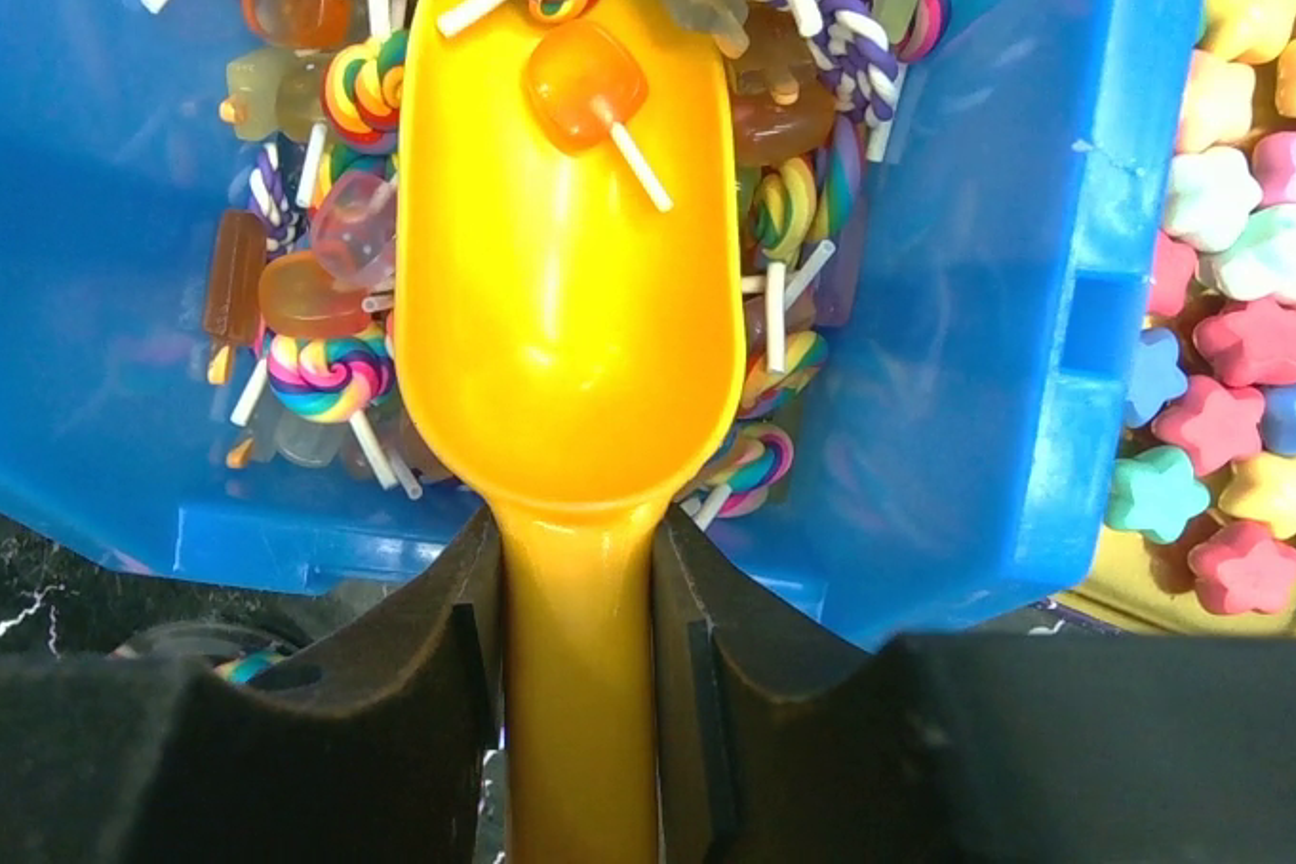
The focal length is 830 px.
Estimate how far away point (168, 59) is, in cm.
13.9
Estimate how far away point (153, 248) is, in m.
0.140
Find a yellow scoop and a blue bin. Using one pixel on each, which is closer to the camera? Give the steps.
Yellow scoop: at (569, 292), depth ≈ 15.5 cm
Blue bin: at (54, 149), depth ≈ 11.3 cm
Compare the depths: 11.3 < 15.5
Closer to the camera: blue bin
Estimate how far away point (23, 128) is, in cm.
10.8
